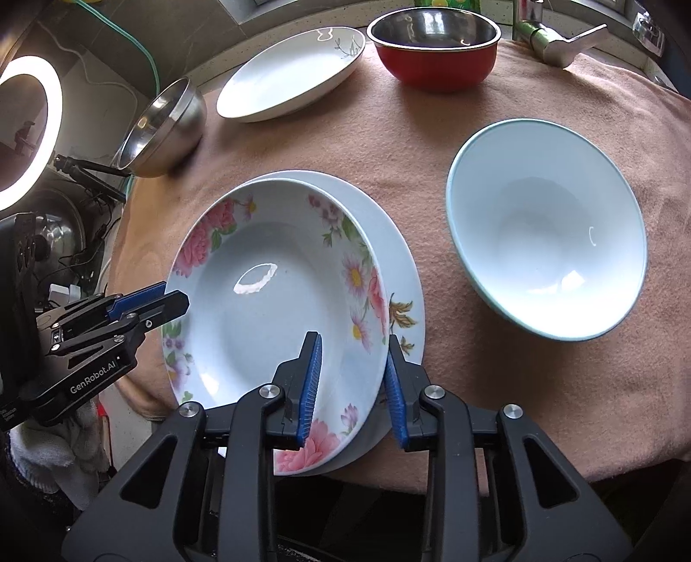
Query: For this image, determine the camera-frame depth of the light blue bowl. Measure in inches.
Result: 4.8
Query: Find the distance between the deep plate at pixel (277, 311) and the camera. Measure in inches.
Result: 6.5
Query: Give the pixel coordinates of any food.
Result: not in view
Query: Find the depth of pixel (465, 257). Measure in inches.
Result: 3.7
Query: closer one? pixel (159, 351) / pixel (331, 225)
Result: pixel (331, 225)
